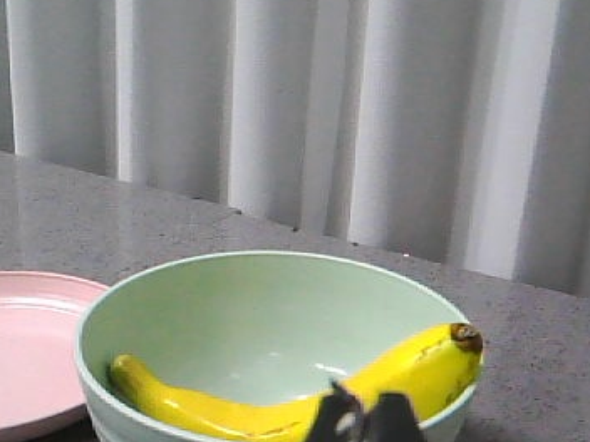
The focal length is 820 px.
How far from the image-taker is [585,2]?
0.637 m

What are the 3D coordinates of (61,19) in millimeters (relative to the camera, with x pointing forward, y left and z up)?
(905, 247, 215)

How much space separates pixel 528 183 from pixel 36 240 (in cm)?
42.6

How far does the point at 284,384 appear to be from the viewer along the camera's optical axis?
492 millimetres

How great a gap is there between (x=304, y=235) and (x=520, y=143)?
22.3 centimetres

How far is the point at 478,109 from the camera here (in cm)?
72.0

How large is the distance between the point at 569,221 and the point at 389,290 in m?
0.301

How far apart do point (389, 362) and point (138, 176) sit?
56.1 cm

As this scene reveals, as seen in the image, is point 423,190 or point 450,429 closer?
point 450,429

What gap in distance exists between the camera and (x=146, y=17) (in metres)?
0.826

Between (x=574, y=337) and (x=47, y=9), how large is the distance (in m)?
0.633

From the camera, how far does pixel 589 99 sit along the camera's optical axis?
0.668 metres

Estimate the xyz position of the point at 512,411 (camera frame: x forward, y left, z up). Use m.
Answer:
(0.531, -0.143, -0.126)

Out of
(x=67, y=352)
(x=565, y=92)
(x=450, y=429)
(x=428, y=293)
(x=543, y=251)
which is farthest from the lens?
(x=543, y=251)

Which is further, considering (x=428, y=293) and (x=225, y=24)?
(x=225, y=24)

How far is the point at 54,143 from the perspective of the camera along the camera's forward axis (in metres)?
0.963

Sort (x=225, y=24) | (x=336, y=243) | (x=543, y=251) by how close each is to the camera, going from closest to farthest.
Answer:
1. (x=543, y=251)
2. (x=336, y=243)
3. (x=225, y=24)

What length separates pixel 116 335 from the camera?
1.409ft

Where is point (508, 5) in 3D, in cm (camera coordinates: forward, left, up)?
(67.5, -17.8, 18.0)

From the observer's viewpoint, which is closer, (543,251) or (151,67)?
(543,251)

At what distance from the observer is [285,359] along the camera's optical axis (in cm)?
49.6

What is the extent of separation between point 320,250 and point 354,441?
661 mm

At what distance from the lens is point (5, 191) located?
83.8 cm
